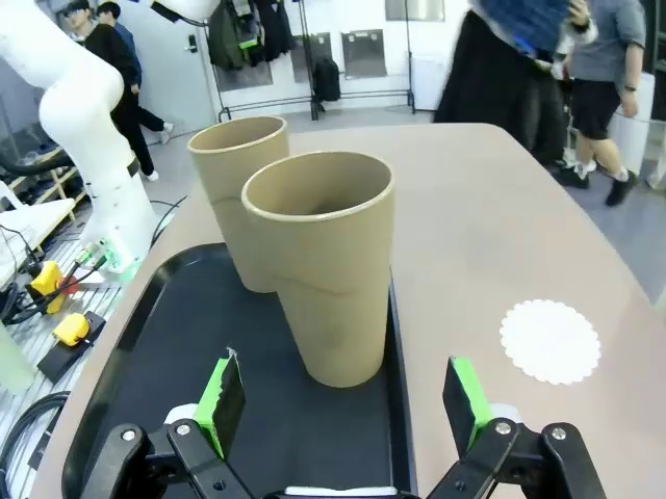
Prompt: Compare the tray at (310,434) with the coaster at (548,340): which one is closer to the camera?
Response: the tray

Prompt: The tan cup at (331,267) width (millimeters)?
Response: approx. 71 millimetres

